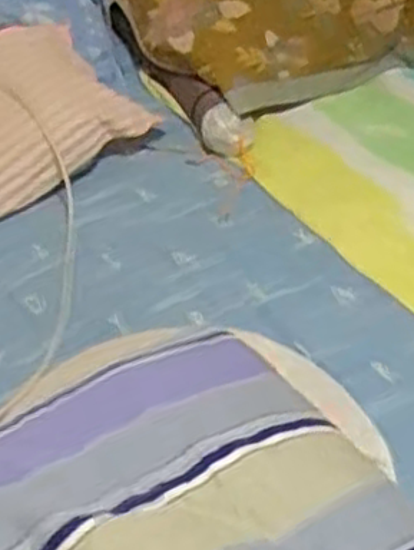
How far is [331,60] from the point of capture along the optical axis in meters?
1.31

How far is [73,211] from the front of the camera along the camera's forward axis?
1129 millimetres

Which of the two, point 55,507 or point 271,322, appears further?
point 271,322

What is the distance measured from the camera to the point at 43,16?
1.24 m

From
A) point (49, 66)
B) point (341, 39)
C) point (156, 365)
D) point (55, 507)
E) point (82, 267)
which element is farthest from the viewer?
point (341, 39)

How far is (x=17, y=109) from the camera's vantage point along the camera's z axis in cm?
115.6

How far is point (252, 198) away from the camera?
1147mm

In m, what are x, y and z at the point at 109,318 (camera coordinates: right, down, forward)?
(-0.108, 0.047, 1.013)

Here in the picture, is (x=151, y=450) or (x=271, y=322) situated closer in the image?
(x=151, y=450)

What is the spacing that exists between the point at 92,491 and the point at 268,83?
0.74 metres

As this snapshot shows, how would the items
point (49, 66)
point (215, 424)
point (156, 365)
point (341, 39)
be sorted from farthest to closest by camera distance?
point (341, 39) > point (49, 66) > point (156, 365) > point (215, 424)

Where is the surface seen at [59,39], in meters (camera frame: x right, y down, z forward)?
(-0.205, -0.327, 1.230)

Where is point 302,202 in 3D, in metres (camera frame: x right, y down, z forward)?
(0.121, -0.092, 1.137)

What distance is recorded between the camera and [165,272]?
1060 millimetres

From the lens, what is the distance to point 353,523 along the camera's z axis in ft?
2.25

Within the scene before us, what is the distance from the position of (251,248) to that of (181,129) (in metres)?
0.24

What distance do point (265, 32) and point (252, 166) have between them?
0.21m

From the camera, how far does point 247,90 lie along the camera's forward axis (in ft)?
4.03

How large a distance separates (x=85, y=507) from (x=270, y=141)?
2.247ft

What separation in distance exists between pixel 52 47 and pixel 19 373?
49.2cm

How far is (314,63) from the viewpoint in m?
1.30

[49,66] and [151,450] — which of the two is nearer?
[151,450]

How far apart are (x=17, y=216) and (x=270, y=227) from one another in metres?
0.31
